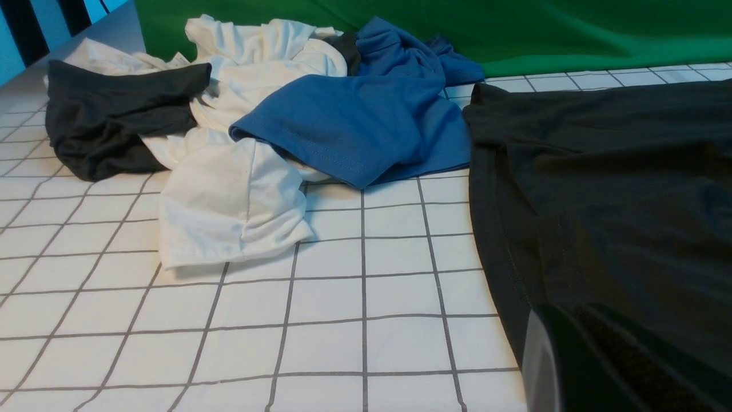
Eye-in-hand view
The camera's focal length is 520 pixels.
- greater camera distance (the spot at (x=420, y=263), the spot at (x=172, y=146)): the spot at (x=172, y=146)
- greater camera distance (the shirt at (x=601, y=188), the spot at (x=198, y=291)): the shirt at (x=601, y=188)
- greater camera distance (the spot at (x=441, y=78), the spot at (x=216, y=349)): the spot at (x=441, y=78)
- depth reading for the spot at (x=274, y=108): 43.6 centimeters
